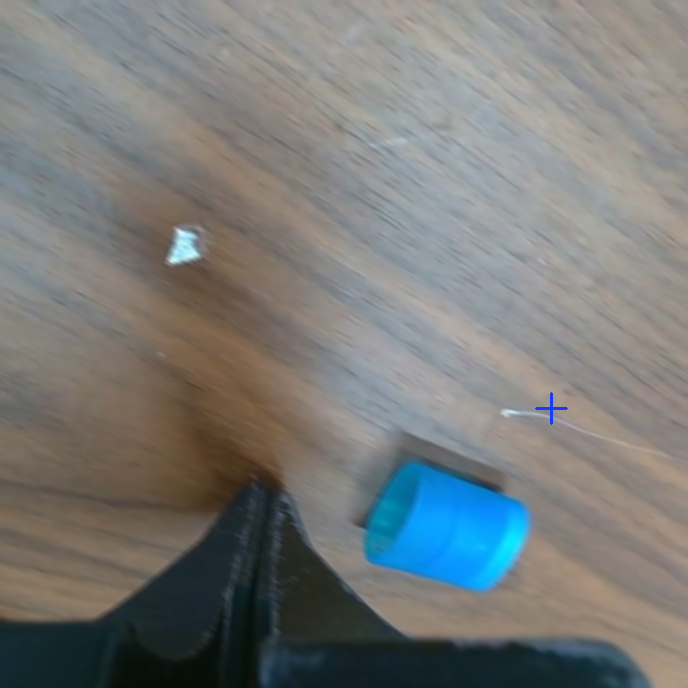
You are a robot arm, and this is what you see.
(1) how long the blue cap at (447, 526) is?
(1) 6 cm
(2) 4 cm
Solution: (2) 4 cm
